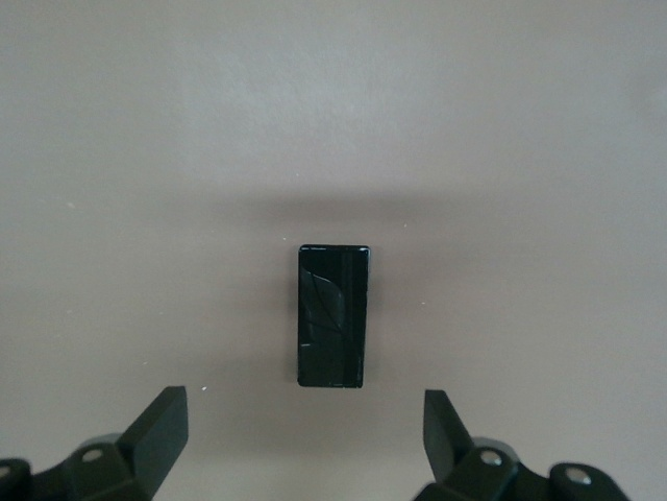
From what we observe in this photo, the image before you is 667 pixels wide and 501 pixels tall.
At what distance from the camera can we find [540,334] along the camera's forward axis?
17.45 inches

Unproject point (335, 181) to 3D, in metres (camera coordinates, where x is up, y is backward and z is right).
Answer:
(0.070, -0.396, -0.001)

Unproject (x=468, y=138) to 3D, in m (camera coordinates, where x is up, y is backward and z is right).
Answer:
(0.110, -0.389, 0.128)

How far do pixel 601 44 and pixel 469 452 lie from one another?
1.367 feet

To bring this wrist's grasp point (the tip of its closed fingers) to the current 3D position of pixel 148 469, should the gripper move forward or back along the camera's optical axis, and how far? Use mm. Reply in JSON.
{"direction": "back", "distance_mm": 45}

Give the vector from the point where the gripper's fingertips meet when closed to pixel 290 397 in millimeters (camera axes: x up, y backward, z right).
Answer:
(-104, -291, -41)

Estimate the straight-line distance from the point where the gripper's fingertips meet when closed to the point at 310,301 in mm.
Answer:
250

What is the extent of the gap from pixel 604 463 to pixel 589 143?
1.262ft

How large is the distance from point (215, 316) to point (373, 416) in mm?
213

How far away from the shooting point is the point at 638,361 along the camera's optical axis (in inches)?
17.91

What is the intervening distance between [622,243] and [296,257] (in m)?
0.34

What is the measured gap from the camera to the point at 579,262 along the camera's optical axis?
424mm

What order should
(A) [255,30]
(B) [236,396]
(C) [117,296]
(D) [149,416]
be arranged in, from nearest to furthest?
(D) [149,416] < (A) [255,30] < (C) [117,296] < (B) [236,396]

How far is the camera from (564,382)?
18.07 inches

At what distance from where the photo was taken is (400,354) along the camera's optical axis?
446mm

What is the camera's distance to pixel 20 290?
413 mm

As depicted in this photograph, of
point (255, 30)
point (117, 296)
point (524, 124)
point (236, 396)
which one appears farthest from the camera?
point (236, 396)

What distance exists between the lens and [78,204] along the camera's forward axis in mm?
394

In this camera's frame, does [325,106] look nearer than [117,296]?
Yes

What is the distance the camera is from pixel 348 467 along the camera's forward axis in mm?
480

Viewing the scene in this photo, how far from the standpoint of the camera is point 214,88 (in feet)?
1.22

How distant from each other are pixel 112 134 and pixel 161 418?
13.33 inches

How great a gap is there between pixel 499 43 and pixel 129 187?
0.38 m

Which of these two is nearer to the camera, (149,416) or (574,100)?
(149,416)

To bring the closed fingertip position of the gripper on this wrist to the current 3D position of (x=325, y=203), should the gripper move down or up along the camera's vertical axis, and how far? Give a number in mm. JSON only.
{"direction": "up", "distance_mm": 108}

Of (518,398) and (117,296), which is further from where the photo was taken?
(518,398)

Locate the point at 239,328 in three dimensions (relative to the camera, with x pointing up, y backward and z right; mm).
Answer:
(-82, -432, -104)
